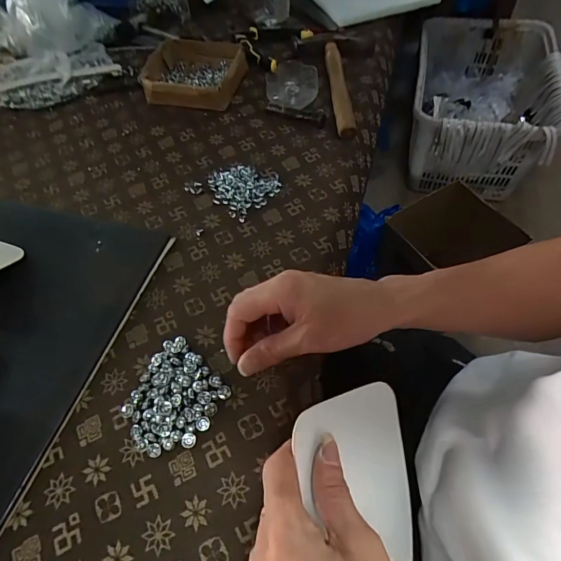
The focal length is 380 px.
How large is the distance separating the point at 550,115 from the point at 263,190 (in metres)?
1.13

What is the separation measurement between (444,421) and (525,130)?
1092 mm

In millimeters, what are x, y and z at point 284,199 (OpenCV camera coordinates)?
(5, -99, 471)

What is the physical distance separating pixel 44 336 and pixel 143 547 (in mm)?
216

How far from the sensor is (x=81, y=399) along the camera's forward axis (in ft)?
1.17

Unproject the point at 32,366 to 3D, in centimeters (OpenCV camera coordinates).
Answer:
(-23.8, 8.3, 36.7)

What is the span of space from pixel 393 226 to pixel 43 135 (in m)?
0.73

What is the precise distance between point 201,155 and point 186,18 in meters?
0.37

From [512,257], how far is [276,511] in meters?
0.28

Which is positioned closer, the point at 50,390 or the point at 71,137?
the point at 50,390

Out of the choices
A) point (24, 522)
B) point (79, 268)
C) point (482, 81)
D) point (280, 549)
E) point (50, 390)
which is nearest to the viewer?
point (280, 549)

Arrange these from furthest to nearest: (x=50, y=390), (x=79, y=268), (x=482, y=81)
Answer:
(x=482, y=81)
(x=79, y=268)
(x=50, y=390)

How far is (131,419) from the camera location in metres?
0.34

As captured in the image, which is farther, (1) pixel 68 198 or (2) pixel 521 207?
(2) pixel 521 207

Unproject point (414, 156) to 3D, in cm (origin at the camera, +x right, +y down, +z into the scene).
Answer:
(46.7, -43.0, 133.0)

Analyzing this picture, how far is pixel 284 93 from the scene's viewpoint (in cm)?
56.2

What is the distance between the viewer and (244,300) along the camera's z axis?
31.1cm

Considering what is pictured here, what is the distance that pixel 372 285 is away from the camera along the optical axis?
30.8 centimetres

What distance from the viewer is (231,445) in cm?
32.8

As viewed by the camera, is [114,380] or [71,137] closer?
[114,380]

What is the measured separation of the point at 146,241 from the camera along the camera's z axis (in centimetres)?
45.0

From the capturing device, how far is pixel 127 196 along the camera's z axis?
0.49 metres

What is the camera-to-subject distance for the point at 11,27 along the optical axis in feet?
1.88
